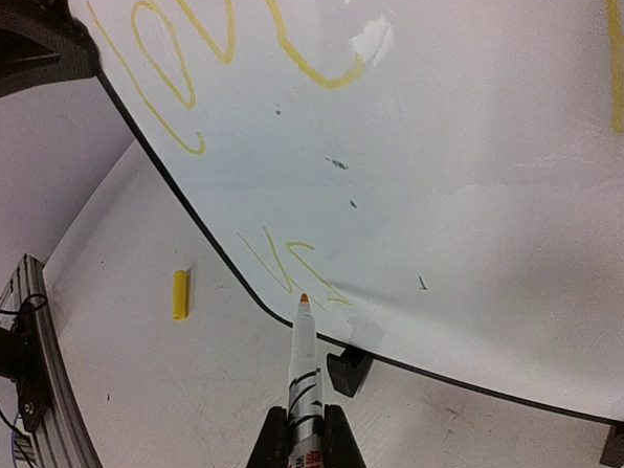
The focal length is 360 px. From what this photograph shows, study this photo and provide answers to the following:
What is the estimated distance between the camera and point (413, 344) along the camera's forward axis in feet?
0.501

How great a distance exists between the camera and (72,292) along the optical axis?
0.393 meters

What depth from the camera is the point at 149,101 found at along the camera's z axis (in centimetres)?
10.8

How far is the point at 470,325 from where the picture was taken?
118 mm

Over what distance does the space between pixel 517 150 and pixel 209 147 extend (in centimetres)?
9.0

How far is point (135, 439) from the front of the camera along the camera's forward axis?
0.246 metres

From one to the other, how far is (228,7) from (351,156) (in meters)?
0.045

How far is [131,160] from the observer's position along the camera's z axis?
477 mm

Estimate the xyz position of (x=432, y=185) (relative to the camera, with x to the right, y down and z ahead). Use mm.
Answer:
(28, -11, 80)

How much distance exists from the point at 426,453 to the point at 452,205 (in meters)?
0.151

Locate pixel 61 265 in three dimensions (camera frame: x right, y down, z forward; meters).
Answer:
(-0.371, 0.046, 0.445)

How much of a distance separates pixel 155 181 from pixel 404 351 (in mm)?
361

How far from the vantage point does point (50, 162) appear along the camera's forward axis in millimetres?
446

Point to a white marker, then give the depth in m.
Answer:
(303, 365), 0.105 m

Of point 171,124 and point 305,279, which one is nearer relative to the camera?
point 171,124

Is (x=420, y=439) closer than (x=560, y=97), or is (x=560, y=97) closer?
(x=560, y=97)

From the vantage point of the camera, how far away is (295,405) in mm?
92
